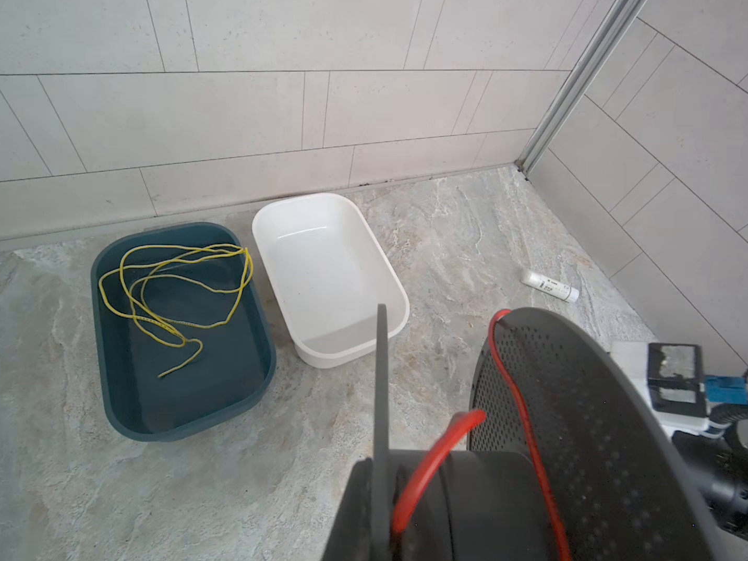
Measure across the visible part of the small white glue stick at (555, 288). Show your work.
Real size ≈ 10.4 cm
Endpoints: (522, 274), (577, 298)
Size in the image = √((577 − 522)² + (298 − 274)²) = 60 px
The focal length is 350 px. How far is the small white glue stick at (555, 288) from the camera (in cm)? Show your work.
Distance from the camera = focal length × real size ÷ size in the image = 350 × 10.4 ÷ 60 = 60.7 cm
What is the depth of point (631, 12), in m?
0.608
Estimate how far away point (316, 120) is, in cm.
55.3
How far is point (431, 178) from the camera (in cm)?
73.6
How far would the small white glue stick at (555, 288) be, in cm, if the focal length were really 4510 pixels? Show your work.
Distance from the camera = focal length × real size ÷ size in the image = 4510 × 10.4 ÷ 60 = 781.7 cm
